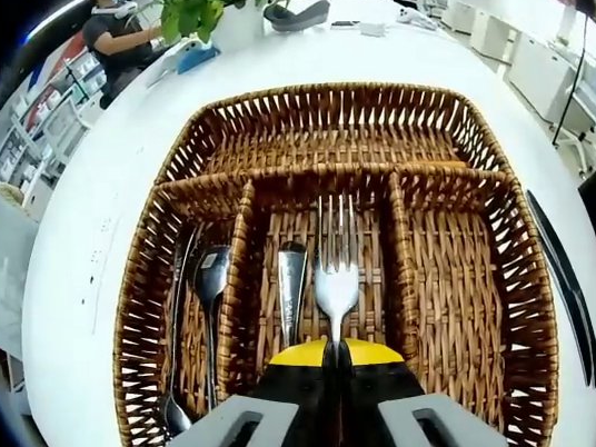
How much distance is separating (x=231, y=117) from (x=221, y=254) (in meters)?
0.132

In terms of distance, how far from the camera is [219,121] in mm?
207

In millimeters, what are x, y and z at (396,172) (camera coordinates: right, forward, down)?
(53, 119, -29)

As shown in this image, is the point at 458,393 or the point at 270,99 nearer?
the point at 458,393

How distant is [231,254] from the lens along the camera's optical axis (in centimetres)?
11.6

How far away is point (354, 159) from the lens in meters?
0.184

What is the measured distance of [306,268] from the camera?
0.473 feet

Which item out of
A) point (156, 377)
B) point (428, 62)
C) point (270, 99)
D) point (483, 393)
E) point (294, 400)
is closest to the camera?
point (294, 400)

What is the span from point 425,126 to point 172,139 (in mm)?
308

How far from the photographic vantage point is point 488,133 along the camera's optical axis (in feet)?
0.390

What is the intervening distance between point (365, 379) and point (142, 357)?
150 millimetres

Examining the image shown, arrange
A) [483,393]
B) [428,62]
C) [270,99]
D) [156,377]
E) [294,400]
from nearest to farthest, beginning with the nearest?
[294,400], [483,393], [156,377], [270,99], [428,62]

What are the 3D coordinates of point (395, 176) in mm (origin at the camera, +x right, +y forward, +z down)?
(52, 118, -27)

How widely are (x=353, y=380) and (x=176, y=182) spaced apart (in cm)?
16.0

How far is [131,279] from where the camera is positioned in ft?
0.409

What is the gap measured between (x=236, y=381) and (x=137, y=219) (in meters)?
0.208

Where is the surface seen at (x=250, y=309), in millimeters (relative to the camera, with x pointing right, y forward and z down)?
(-29, 133, 51)

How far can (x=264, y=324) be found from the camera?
13.3cm

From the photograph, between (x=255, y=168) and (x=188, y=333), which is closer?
(x=188, y=333)

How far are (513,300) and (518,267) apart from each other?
0.91 inches

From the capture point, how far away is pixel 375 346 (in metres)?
0.088

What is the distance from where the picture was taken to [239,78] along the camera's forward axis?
1.093 feet

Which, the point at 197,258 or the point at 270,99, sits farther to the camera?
the point at 270,99
